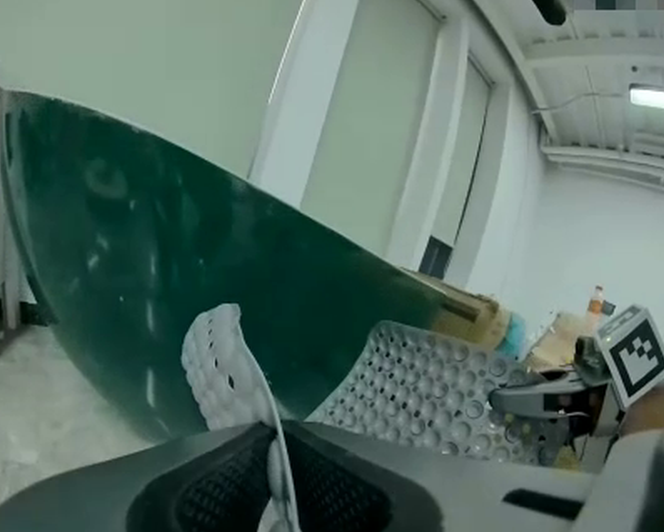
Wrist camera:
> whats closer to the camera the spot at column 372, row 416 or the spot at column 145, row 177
the spot at column 145, row 177
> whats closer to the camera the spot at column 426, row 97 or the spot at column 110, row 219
the spot at column 110, row 219
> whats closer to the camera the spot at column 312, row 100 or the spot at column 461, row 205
the spot at column 312, row 100
